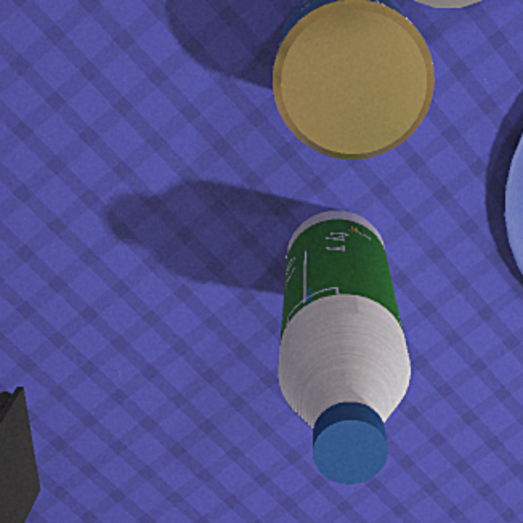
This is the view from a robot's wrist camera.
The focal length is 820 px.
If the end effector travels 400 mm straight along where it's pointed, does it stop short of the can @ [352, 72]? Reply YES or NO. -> NO
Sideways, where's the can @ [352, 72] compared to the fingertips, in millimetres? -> right: 8
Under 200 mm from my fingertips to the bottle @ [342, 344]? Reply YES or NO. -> NO
